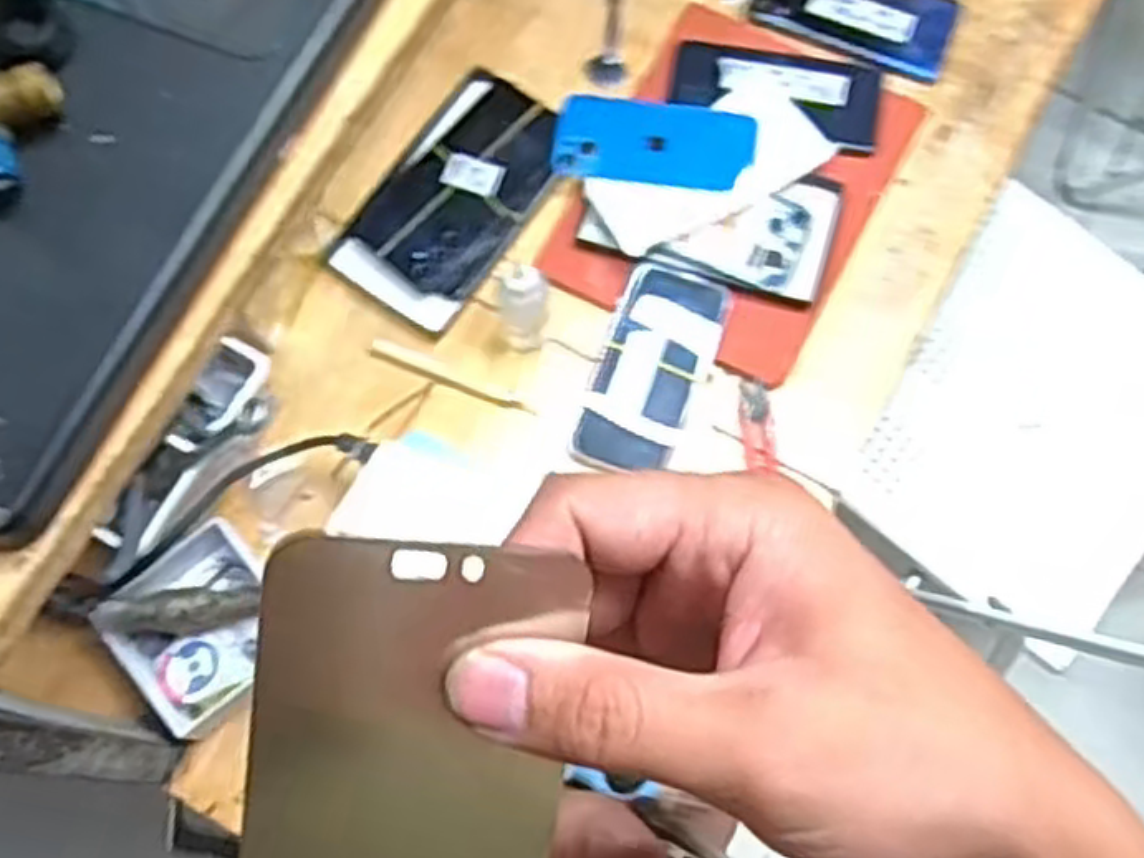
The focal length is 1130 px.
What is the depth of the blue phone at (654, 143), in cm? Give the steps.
Opposite edges: (553, 134), (754, 154)
Real size across the view: about 14.7 cm
Size in the image = sqrt((754 - 553)^2 + (154 - 134)^2) = 202 px
Depth = focal length * real size / size in the image = 1130 * 14.7 / 202 = 82.2 cm
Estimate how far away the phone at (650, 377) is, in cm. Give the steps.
Opposite edges: (687, 271), (615, 469)
Real size across the view: about 15.0 cm
Size in the image = sqrt((687 - 615)^2 + (469 - 271)^2) = 211 px
Depth = focal length * real size / size in the image = 1130 * 15.0 / 211 = 80.3 cm
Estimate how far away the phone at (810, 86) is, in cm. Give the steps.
Opposite edges: (668, 78), (879, 112)
Real size across the view: about 15.8 cm
Size in the image = sqrt((879 - 668)^2 + (112 - 78)^2) = 214 px
Depth = focal length * real size / size in the image = 1130 * 15.8 / 214 = 83.4 cm
